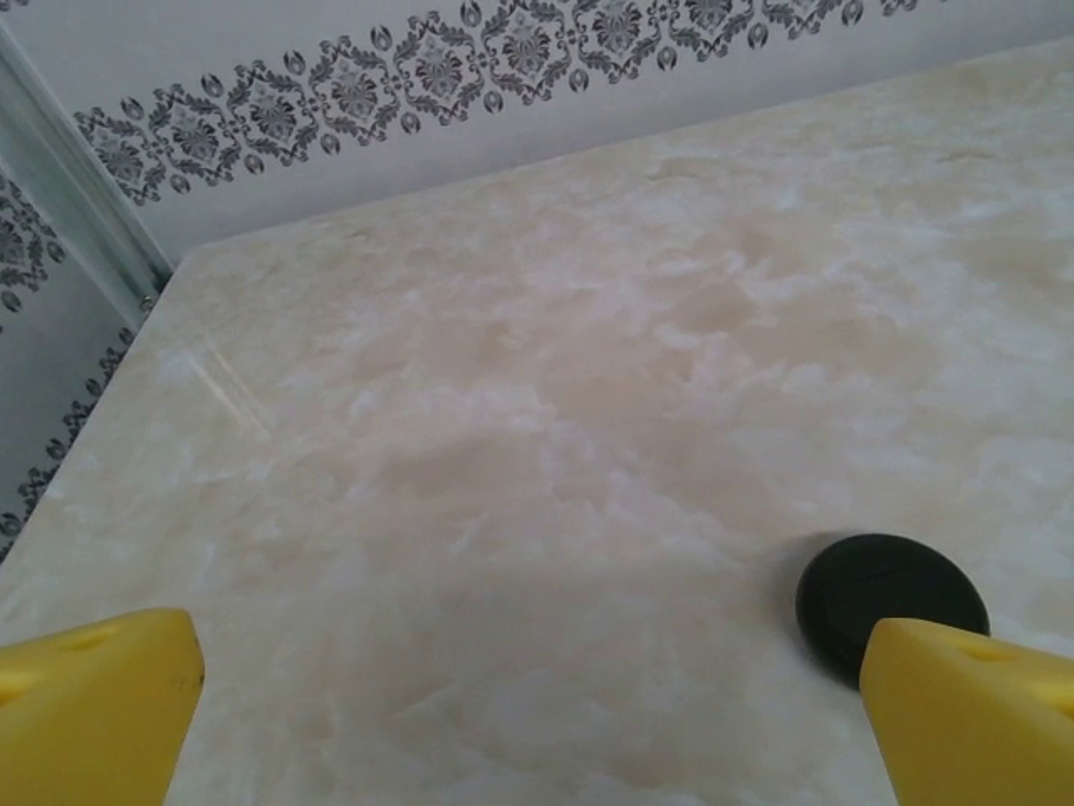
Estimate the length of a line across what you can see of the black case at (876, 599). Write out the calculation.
Real size ≈ 5.0 cm
Edges: (799, 626), (961, 570)
Apparent size = √((961 − 799)² + (626 − 570)²) = 171 px
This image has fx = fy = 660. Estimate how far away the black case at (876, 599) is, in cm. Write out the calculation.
Distance from the camera = focal length × real size ÷ apparent size = 660 × 5.0 ÷ 171 = 19.3 cm
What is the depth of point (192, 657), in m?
0.097
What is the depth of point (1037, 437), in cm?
23.1
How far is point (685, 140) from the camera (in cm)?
44.0
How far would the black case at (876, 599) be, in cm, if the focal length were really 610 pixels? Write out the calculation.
Distance from the camera = focal length × real size ÷ apparent size = 610 × 5.0 ÷ 171 = 17.8 cm
